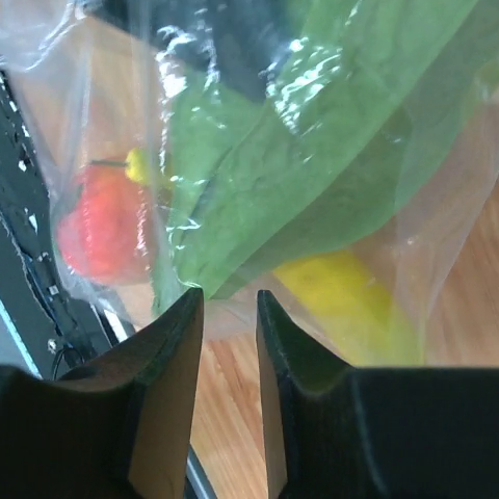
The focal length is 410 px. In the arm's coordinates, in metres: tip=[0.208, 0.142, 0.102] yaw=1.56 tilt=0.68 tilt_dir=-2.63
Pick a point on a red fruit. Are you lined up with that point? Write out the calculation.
Red fruit: at (105, 234)
Where the gripper would land if it went straight down: (257, 273)
Offset right in the picture ~ -0.083 m
Offset up in the picture ~ 0.008 m
Picture right, in the arm's axes = (cos(yaw), sin(yaw)) = (cos(1.56), sin(1.56)) = (0.011, 1.000)
Picture up, in the arm's axes = (-sin(yaw), cos(yaw)) = (-1.000, 0.011)
Move = offset right * picture right + offset up * picture up = -0.083 * (0.011, 1.000) + 0.008 * (-1.000, 0.011) = (-0.009, -0.083) m
New position = tip + move = (0.208, 0.142) + (-0.009, -0.083) = (0.199, 0.059) m
Distance to move = sqrt((-0.009)**2 + (-0.083)**2) = 0.083 m
Lined up (within 0.02 m)? 0.083 >= 0.02, so no
